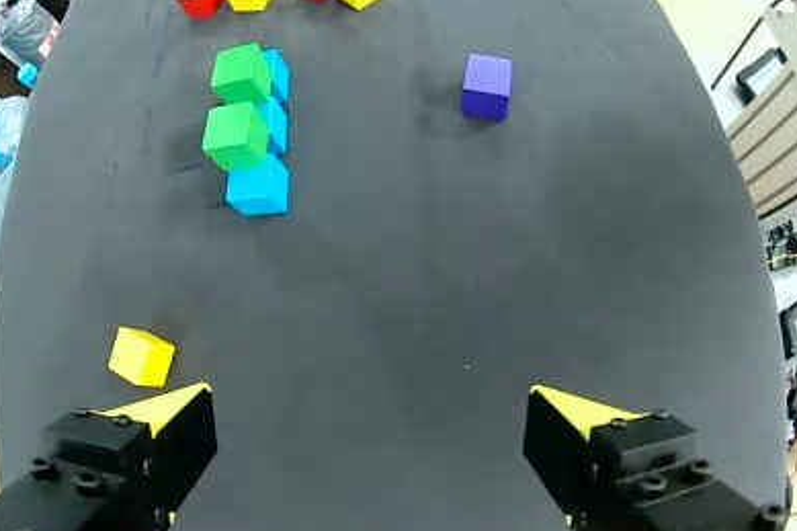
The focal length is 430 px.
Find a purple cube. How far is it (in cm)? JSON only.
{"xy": [486, 87], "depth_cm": 25.0}
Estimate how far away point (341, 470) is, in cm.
22.8
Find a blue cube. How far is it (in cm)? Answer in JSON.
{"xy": [255, 189], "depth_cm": 25.7}
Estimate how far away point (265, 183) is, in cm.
25.6
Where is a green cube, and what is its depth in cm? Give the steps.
Position in the image: (236, 134)
Opposite edges: (235, 105), (235, 169)
Span in the image = 169 - 105 = 64 px
Real span ≈ 3.8 cm
Depth = focal length · real span / span in the image = 430 · 3.8 / 64 = 25.5 cm
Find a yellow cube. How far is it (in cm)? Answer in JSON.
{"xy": [140, 357], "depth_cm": 23.9}
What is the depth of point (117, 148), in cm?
33.3
